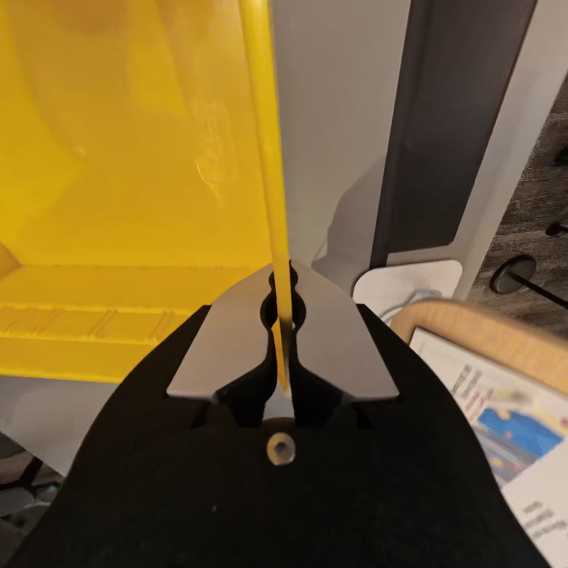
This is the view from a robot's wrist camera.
Could you estimate how far the surface at (x=127, y=286) is from the camera, in millimeters? Answer: Roughly 193 millimeters
Could you estimate how far the surface at (x=340, y=233) is from the camera, in millimeters? Answer: Roughly 292 millimeters
Could you estimate how far the surface at (x=486, y=99) is from the camera, in millimeters? Answer: Roughly 240 millimeters
Could you estimate how far the surface at (x=449, y=305) is from the camera, in millimeters? Answer: Roughly 177 millimeters
Could you estimate how far the surface at (x=406, y=529) is from the camera, in millimeters? Answer: Roughly 40 millimeters
Could you estimate how far the surface at (x=24, y=373) is from the camera, in millimeters? Answer: Roughly 150 millimeters
Range to the surface at (x=500, y=336), in millimeters? Answer: Roughly 158 millimeters
